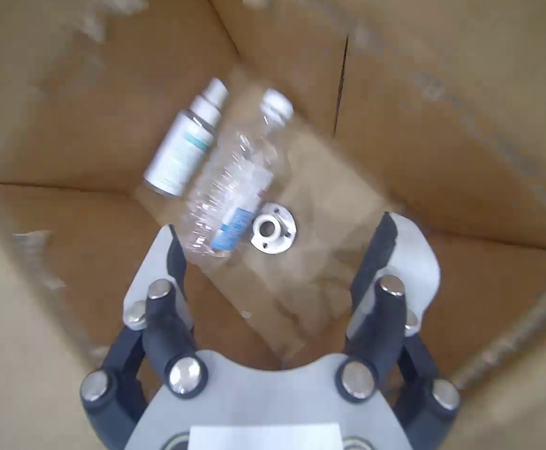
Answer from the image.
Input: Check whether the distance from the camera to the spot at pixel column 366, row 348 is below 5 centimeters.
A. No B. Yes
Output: A.
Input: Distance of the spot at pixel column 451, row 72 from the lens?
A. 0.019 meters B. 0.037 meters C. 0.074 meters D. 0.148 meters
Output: C.
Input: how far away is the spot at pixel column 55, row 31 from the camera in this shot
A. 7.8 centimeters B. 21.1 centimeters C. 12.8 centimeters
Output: C.
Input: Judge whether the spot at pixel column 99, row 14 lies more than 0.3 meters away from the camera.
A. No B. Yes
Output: A.
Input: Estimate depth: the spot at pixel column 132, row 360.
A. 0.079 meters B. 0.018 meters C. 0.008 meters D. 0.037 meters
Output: A.
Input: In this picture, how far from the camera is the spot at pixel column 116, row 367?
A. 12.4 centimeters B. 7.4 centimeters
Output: B.
